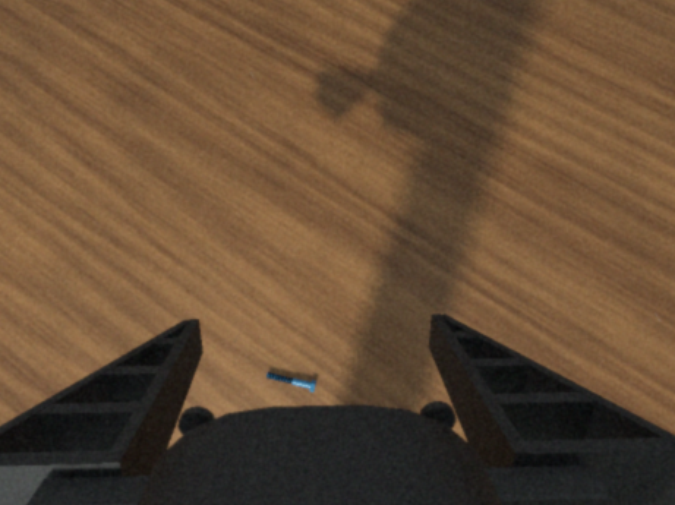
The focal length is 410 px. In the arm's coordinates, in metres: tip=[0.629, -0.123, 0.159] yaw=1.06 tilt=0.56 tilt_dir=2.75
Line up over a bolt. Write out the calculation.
Bolt: at (293, 381)
Spot straight below the gripper: (332, 328)
Gap right in the image ≈ -0.026 m
Gap up in the image ≈ -0.032 m
Image right, in the arm's axes = (cos(yaw), sin(yaw)) = (cos(1.06), sin(1.06)) = (0.489, 0.872)
Image up, in the arm's axes = (-sin(yaw), cos(yaw)) = (-0.872, 0.489)
Move = gap right * image right + gap up * image up = -0.026 * (0.489, 0.872) + (-0.032) * (-0.872, 0.489) = (0.015, -0.038) m
New position = tip + move = (0.629, -0.123) + (0.015, -0.038) = (0.644, -0.161) m
Distance to move = sqrt(0.015^2 + (-0.038)^2) = 0.041 m
Lined up before moving (within 0.02 m)? 0.041 >= 0.02, so no
